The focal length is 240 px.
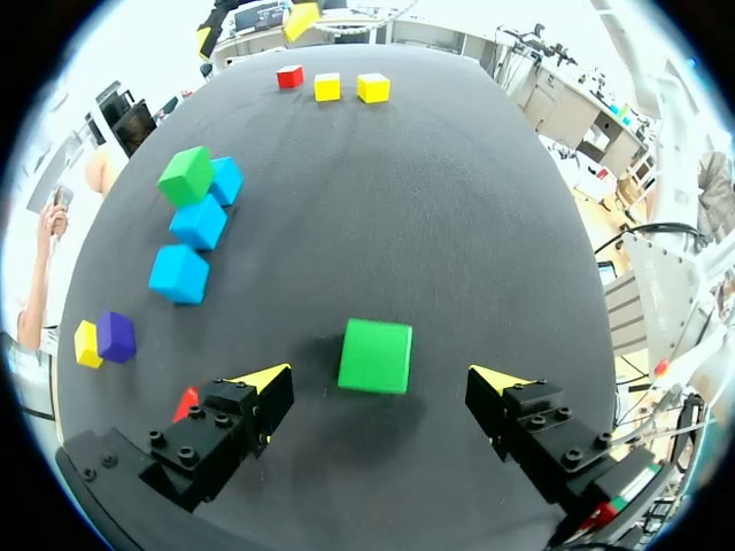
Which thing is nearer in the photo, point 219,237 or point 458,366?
point 458,366

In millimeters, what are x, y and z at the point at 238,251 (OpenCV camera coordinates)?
(-99, -21, 150)

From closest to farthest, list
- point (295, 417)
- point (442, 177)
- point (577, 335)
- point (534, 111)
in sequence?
point (295, 417)
point (577, 335)
point (442, 177)
point (534, 111)

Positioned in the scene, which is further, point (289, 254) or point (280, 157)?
point (280, 157)

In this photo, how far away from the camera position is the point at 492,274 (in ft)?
0.504

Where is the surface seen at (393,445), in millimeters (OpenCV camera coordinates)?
(8, 90, 109)

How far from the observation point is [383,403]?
11.9 cm

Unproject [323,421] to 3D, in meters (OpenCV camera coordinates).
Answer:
(-0.030, 0.076, 0.113)

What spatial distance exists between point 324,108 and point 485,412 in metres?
0.316

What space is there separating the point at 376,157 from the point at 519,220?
0.444ft

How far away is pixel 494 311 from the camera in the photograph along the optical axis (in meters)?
0.143

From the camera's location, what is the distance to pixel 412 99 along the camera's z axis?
0.814 feet

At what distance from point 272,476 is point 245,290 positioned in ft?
0.388

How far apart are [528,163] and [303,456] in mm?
332

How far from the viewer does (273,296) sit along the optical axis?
0.456 feet

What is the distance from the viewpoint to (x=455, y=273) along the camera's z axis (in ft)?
0.499

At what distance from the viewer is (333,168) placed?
184mm

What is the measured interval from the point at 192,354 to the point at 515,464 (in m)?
0.221

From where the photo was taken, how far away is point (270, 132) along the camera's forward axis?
207mm

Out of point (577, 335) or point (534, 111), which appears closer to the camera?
point (577, 335)

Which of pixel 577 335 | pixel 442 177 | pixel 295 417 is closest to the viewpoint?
pixel 295 417

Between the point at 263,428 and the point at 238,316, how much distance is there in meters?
0.085

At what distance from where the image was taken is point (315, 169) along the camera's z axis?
0.183 metres
